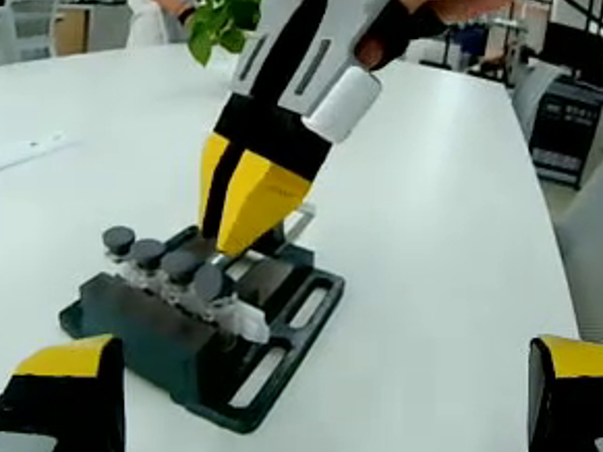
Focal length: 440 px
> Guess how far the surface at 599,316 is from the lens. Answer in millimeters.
293 mm
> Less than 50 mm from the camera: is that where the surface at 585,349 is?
no
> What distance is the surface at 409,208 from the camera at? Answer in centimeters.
45.7 cm
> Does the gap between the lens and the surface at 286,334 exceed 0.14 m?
yes
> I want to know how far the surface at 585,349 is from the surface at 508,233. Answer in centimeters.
36.6 cm
